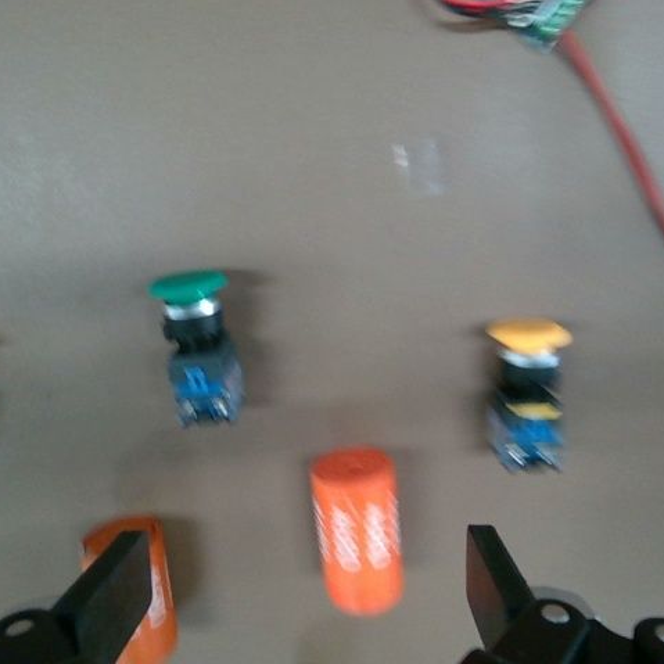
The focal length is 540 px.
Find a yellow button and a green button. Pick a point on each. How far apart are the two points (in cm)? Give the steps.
Yellow button: at (528, 395), depth ≈ 28.5 cm
Green button: at (197, 345), depth ≈ 27.9 cm
Gap in the image plane ≈ 17.6 cm
Depth gap = 28.5 − 27.9 = 0.6 cm
Total distance = √(gap in the image plane² + depth gap²) = √(17.6² + 0.6²) = 17.6 cm
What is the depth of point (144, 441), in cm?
32.4
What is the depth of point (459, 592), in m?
0.349
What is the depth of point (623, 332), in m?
0.306
